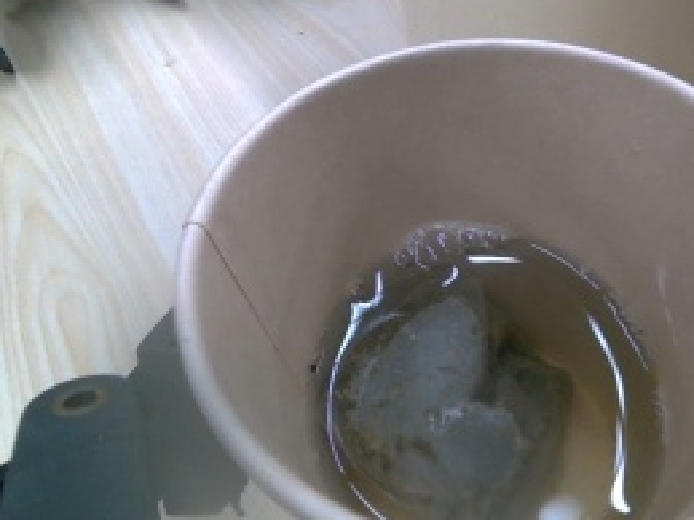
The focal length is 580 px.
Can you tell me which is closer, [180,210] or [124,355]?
[124,355]

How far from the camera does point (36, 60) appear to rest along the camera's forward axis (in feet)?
1.033

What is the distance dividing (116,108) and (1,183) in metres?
0.058

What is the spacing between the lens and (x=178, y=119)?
27.2 centimetres

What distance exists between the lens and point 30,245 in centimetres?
23.8

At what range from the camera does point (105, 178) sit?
255 millimetres

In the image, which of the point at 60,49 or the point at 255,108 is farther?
the point at 60,49

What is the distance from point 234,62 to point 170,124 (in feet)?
0.160

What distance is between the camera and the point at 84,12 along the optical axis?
0.337m

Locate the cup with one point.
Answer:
[601,188]

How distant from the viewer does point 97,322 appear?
0.212m

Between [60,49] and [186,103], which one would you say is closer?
[186,103]

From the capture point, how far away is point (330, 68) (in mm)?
280

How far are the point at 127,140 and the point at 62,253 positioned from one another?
0.202 ft

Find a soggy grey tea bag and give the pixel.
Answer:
[440,390]

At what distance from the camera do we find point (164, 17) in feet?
1.063

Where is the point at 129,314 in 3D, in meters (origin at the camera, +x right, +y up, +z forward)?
(-0.074, -0.019, 0.212)

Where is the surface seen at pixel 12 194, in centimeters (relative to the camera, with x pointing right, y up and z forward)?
(-13.7, 2.7, 25.7)

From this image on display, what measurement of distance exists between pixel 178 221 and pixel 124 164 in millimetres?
45
